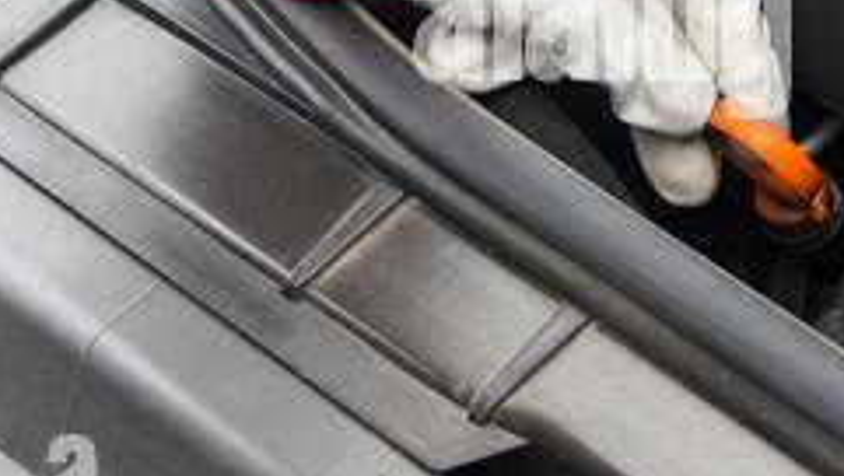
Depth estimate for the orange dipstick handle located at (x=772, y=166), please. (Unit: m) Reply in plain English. The z-distance from the camera to the orange dipstick handle located at (x=772, y=166) is 1.008 metres.
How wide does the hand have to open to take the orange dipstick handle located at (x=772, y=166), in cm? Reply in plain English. To grasp the orange dipstick handle located at (x=772, y=166), the gripper must open about 2.2 centimetres.
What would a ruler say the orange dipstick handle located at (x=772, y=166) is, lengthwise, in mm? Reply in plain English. The object referred to as the orange dipstick handle located at (x=772, y=166) is roughly 61 millimetres long.
